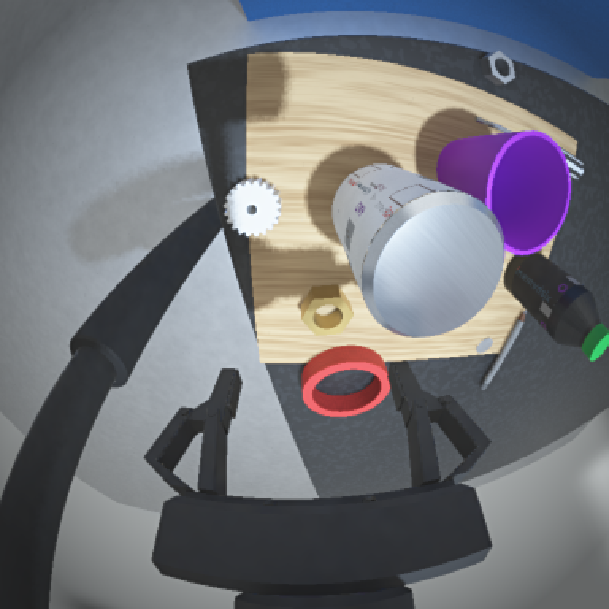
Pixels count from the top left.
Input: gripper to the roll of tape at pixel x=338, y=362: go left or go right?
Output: right
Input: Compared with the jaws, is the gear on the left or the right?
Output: left
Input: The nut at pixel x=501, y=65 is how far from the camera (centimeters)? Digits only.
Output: 12.1
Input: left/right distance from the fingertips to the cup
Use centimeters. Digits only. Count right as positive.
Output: +15.4
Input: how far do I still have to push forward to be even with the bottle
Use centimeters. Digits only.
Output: 3.0
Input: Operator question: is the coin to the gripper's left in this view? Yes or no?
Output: No.
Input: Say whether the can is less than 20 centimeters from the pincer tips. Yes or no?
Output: Yes.
